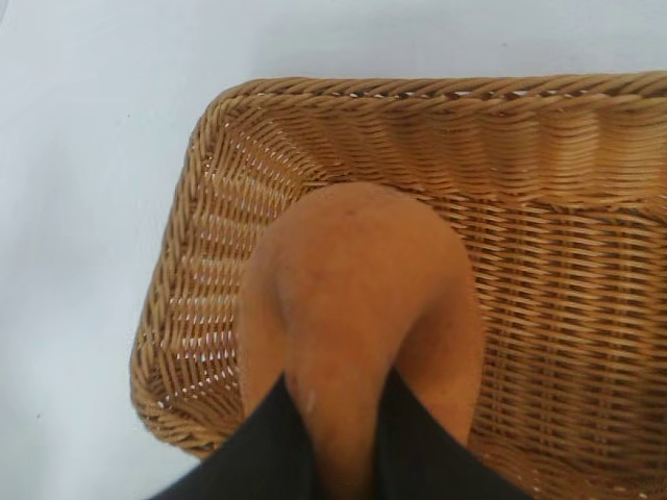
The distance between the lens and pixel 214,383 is 11.5 inches.
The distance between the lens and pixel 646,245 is 9.9 inches.
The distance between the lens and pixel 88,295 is 16.6 inches.
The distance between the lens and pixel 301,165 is 13.0 inches.
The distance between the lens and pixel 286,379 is 3.8 inches.
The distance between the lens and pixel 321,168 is 13.0 inches.
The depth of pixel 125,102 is 17.6 inches.
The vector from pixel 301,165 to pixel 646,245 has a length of 7.5 inches.
